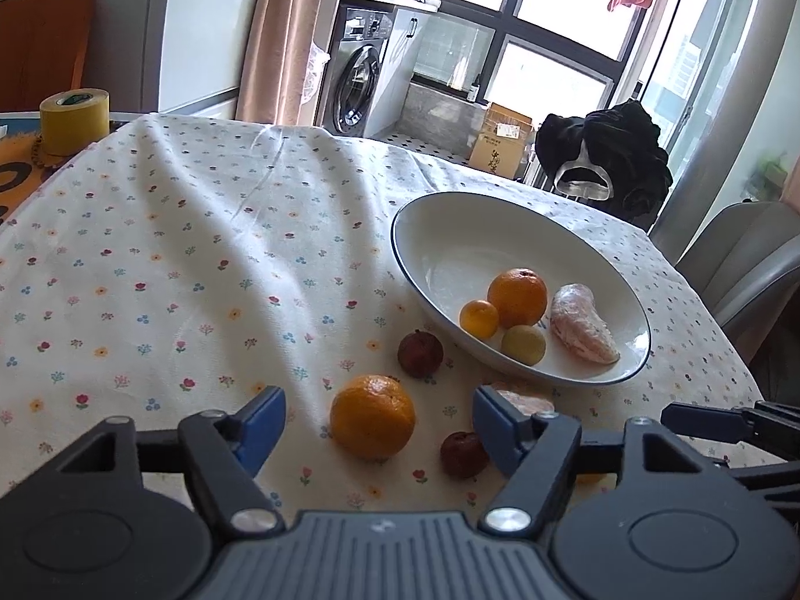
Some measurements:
Answer with the object that is smaller in real life, the large orange at (371, 413) or the dark red fruit at (419, 350).

The dark red fruit

To reach the yellowish fruit at (477, 316) in this image, which way should the large orange at (371, 413) go vertically?

Up

